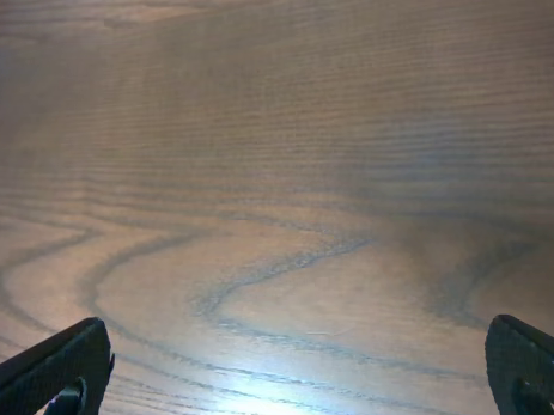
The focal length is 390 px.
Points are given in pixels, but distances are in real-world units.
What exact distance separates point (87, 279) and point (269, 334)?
14.1 cm

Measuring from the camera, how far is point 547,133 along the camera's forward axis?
195 mm

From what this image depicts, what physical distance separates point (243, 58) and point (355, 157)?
4.54 inches

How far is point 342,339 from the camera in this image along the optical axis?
8.15 inches

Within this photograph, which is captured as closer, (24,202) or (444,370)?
(444,370)

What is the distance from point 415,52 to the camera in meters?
0.232

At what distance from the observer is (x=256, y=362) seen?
0.723 ft

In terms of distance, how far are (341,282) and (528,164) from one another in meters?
0.116

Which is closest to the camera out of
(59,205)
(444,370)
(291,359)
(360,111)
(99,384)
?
(99,384)

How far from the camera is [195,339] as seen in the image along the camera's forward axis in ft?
0.777

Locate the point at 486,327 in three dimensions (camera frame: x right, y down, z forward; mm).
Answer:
(102, 58, 185)

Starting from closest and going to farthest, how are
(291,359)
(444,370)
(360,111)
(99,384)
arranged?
1. (99,384)
2. (444,370)
3. (291,359)
4. (360,111)

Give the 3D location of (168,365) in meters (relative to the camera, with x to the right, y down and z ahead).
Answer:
(-0.066, 0.096, 0.239)

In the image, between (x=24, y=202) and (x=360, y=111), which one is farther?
(x=24, y=202)

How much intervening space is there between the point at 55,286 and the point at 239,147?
168mm

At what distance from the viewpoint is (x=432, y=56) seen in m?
0.228

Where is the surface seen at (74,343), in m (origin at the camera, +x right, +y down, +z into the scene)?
(-0.043, 0.029, 0.084)

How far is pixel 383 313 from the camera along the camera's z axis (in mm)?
203

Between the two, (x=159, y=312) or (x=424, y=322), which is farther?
(x=159, y=312)

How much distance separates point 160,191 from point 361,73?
0.156 meters

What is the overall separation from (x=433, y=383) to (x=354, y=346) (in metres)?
0.042

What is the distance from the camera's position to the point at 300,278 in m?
0.223

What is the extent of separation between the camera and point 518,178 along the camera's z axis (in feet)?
0.640
